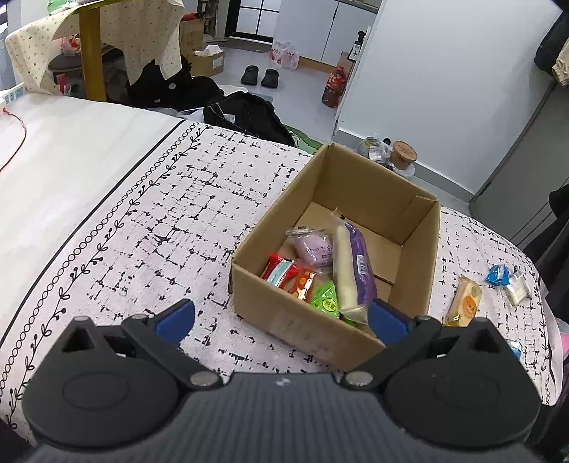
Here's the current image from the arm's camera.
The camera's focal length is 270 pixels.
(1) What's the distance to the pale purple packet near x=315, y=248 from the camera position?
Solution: 30.1 cm
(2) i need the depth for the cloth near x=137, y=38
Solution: 74.8 cm
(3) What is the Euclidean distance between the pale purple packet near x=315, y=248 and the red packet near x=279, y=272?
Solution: 5.3 cm
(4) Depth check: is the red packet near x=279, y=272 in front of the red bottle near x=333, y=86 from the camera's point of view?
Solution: Yes
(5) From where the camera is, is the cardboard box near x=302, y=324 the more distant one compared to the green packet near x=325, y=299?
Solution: No
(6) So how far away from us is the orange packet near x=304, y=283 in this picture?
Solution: 26.5 cm
